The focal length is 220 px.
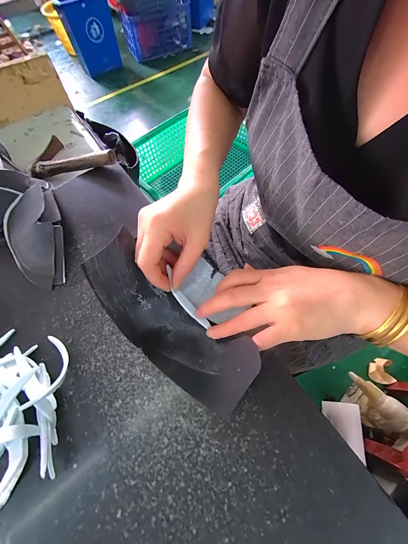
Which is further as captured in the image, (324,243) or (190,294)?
(190,294)

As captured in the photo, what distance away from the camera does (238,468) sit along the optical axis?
0.193 meters

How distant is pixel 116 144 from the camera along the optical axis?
20.73 inches

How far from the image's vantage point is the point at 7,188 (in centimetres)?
30.0

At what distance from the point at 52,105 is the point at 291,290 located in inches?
25.73

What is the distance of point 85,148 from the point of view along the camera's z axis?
1.452 ft

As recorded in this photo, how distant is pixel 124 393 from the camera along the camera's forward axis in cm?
22.2

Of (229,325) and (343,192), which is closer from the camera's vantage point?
(343,192)

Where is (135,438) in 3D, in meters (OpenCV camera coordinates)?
(-0.063, 0.153, 0.205)

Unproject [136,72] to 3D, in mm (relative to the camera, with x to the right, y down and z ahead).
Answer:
(-627, -1842, 2066)

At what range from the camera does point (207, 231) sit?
22.2 cm

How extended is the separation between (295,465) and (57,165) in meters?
0.498

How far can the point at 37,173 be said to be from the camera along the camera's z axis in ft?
1.240

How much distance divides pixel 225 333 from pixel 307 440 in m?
0.116

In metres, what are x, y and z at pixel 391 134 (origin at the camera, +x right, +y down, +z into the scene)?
(0.128, -0.093, 0.152)

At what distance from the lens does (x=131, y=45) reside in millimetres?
2017

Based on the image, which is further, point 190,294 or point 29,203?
point 29,203

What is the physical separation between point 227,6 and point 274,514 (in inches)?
17.77

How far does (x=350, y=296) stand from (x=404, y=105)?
13.3cm

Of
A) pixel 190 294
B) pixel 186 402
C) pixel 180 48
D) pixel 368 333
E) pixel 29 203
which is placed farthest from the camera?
pixel 180 48

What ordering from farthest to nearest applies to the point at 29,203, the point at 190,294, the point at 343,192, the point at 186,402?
the point at 29,203 → the point at 190,294 → the point at 186,402 → the point at 343,192

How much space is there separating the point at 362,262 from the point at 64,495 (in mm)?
327

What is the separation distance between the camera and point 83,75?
1.937 metres
